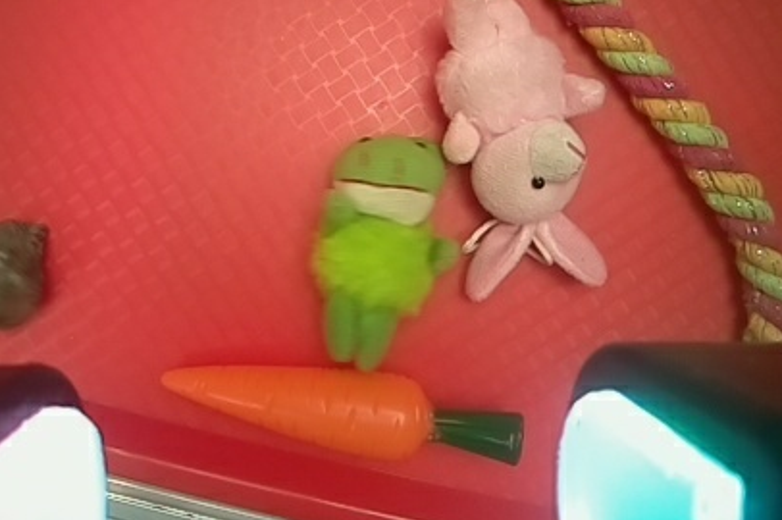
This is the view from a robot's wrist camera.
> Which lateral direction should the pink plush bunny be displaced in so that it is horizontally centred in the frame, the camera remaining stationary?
Left.
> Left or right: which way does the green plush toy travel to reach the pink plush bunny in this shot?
Right.
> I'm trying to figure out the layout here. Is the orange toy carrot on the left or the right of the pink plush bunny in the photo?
Left.
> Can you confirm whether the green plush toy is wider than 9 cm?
No.
